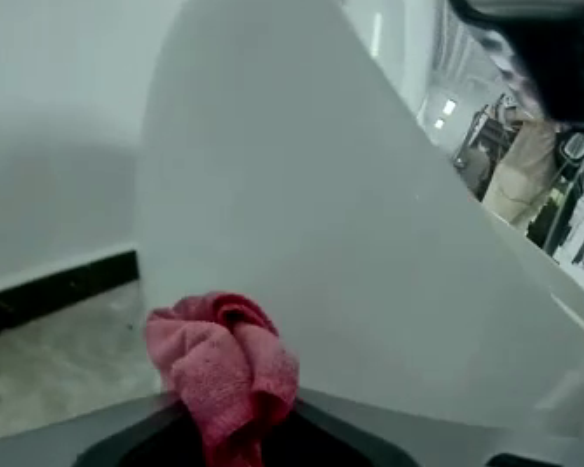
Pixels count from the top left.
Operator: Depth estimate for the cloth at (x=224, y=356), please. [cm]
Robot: 8.3
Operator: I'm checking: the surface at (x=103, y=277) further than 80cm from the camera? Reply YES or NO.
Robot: NO
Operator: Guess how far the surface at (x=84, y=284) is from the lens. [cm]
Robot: 41.8
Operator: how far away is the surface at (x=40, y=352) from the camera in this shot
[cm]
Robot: 29.2
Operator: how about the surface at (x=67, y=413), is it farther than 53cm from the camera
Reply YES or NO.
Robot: NO
